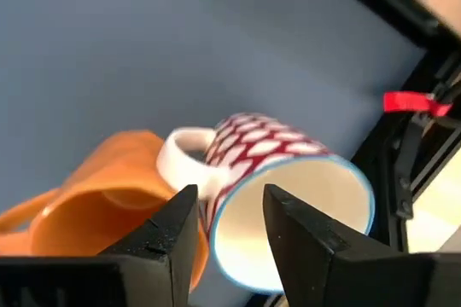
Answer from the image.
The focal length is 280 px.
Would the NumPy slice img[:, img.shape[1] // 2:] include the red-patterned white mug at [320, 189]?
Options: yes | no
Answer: yes
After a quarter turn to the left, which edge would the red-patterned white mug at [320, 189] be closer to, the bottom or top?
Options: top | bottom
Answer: top
